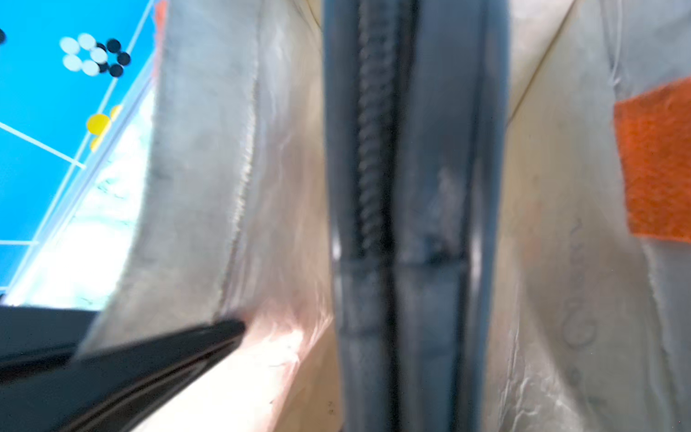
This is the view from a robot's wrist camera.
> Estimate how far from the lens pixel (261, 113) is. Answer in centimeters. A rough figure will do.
12 cm
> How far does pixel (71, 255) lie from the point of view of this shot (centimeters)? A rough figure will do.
42 cm
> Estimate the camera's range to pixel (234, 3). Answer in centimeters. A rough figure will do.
11 cm
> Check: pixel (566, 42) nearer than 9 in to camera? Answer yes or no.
Yes
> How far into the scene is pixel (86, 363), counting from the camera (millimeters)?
84 mm
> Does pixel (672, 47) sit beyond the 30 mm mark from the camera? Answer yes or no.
Yes
